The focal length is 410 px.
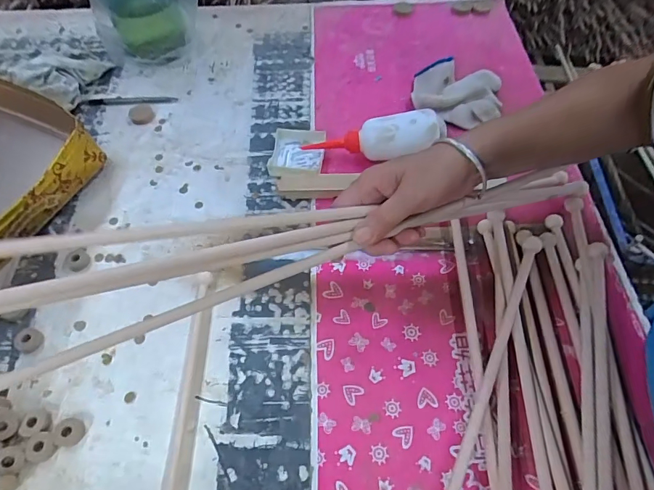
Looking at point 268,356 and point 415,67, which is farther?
point 415,67

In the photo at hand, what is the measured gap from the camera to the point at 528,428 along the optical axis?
15.14 inches

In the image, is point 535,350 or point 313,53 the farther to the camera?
point 313,53

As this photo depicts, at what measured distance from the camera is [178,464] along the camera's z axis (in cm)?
37.9

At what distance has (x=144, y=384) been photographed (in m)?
0.42

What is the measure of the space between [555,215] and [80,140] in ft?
1.92

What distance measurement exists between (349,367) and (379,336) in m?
0.05

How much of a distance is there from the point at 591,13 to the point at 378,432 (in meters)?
1.60

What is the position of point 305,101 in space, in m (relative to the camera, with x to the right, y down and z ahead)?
(-0.033, -0.219, 0.632)

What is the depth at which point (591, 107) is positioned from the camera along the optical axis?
366 mm

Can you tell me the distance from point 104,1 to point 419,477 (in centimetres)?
73.9

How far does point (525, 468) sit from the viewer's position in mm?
368

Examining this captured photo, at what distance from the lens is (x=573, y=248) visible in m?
0.47

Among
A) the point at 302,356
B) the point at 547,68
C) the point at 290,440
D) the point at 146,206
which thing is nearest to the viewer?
the point at 290,440

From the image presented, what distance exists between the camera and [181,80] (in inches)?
26.45

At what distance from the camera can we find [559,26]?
1408 millimetres

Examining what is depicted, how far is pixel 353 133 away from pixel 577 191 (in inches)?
11.00

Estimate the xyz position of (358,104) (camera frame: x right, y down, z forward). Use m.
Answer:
(0.048, -0.216, 0.634)

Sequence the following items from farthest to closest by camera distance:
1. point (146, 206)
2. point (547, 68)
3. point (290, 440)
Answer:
point (547, 68) > point (146, 206) > point (290, 440)

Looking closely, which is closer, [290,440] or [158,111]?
[290,440]

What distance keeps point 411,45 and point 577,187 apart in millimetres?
375

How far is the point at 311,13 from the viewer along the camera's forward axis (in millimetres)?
745

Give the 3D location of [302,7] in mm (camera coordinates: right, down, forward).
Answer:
(-45, -435, 756)
